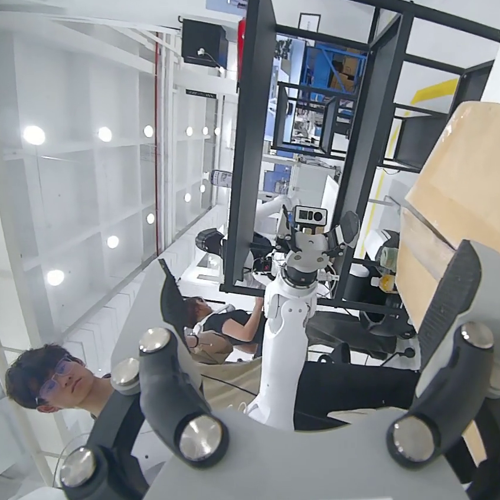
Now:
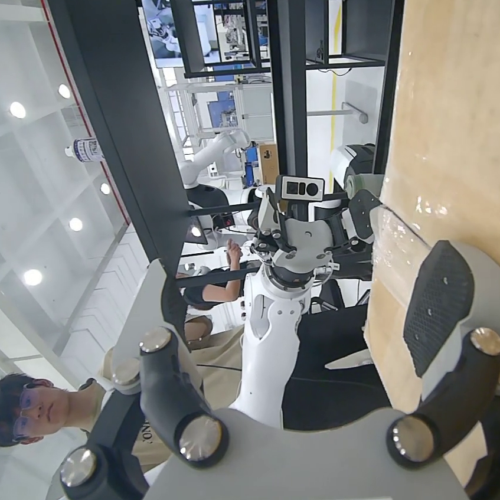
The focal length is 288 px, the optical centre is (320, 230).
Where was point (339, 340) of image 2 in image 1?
[345, 391]
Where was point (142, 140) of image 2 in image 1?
[250, 183]
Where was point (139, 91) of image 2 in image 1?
[258, 151]
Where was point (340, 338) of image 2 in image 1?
[346, 389]
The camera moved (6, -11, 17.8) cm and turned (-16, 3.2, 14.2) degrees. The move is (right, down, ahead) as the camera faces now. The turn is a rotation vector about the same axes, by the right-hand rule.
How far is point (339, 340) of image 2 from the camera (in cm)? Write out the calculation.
Same point in image 1: (345, 391)
Lens distortion: small
Corrected for the turn = (345, 391) rotated by (16, -3.2, -14.2) degrees = (353, 290)
Parallax in y = 290 - 340 = -50 px
Pixels from centre = 290 - 230 = 60 px
Depth = (focal length * move down - pixels from centre * move ahead) / parallax = (288 * (-11) - 60 * 17.8) / (-50) = (-3168 - 1068) / (-50) = -4236 / (-50) = 84.7 cm
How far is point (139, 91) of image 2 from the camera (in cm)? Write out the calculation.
Same point in image 1: (258, 151)
Lens distortion: too large to triangulate
Depth: about 57.8 cm
